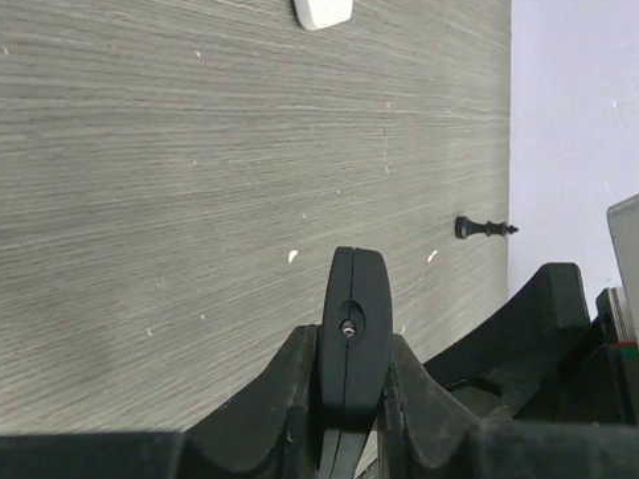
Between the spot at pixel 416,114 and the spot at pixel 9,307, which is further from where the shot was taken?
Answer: The spot at pixel 416,114
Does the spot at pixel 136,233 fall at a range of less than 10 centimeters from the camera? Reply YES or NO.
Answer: NO
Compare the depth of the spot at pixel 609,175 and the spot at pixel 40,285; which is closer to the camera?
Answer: The spot at pixel 40,285
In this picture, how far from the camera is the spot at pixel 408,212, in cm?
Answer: 50.4 centimeters
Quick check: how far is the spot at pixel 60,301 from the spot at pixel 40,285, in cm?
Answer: 1.1 centimeters
